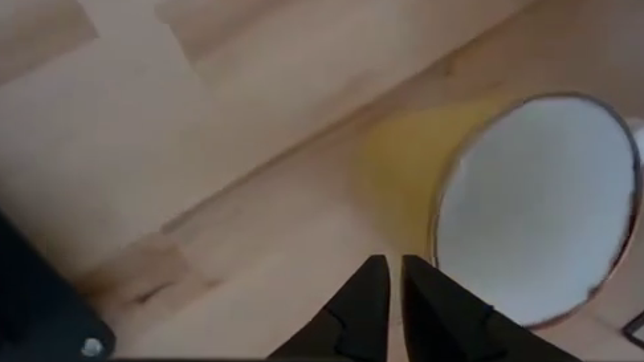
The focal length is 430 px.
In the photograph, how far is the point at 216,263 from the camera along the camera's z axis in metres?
0.247

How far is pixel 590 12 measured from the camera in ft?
0.874

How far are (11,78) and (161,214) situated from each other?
89 millimetres

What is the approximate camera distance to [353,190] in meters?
0.256

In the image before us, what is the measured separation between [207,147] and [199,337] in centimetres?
11.2

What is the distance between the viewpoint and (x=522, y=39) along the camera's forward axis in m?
0.260

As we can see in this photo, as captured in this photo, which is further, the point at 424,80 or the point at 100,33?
the point at 424,80

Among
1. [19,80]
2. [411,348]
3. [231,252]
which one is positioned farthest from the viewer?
[231,252]

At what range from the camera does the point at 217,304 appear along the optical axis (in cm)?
25.2

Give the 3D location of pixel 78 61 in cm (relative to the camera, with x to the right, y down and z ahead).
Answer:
(-11.3, -5.6, 21.2)

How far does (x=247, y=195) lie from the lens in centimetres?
24.3

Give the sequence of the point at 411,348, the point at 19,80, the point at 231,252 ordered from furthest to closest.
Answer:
the point at 231,252, the point at 19,80, the point at 411,348

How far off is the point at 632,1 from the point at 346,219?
0.782 ft

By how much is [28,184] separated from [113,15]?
0.091 metres

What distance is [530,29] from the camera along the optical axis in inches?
10.20

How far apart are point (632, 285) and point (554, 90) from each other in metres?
0.189

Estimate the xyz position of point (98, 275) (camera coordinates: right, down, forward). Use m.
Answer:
(-0.118, 0.050, 0.234)

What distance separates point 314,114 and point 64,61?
0.121 metres

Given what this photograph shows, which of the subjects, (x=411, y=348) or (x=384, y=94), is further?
(x=384, y=94)

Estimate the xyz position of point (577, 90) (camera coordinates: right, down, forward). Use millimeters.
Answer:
(171, -61, 277)

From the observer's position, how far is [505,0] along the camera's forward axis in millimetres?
251

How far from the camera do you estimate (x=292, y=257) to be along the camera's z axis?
25.7 cm
